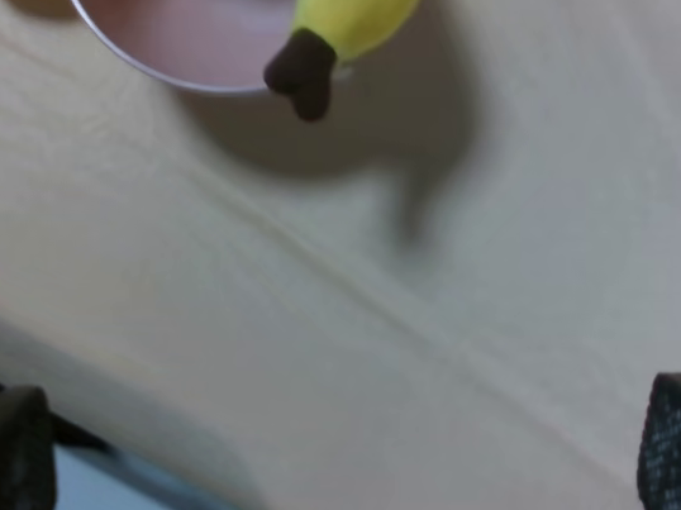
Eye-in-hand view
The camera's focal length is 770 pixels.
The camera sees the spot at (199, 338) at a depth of 38.4 centimetres.
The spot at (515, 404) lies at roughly 37.8 centimetres from the camera.
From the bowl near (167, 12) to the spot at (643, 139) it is 24.1 centimetres.
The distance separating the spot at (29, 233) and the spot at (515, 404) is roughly 25.6 centimetres.
